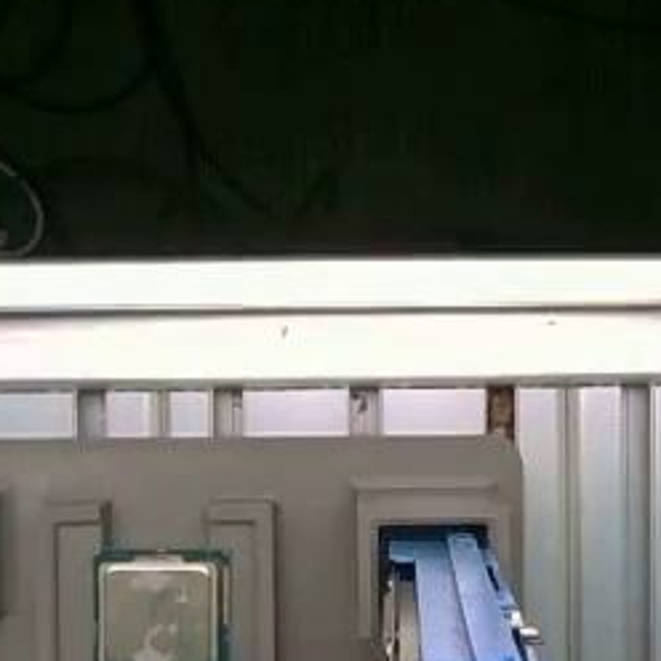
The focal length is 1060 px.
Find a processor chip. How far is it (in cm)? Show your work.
Pixel: (161, 614)
Endpoints: (96, 617), (223, 620)
Size in pixels = √((223 − 96)² + (620 − 617)²) = 127 px
Physical size ≈ 3.5 cm
Distance = focal length × physical size ÷ size in pixels = 1060 × 3.5 ÷ 127 = 29.2 cm
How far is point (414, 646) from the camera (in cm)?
19.4
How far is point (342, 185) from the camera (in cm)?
112.9
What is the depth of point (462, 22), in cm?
112.9
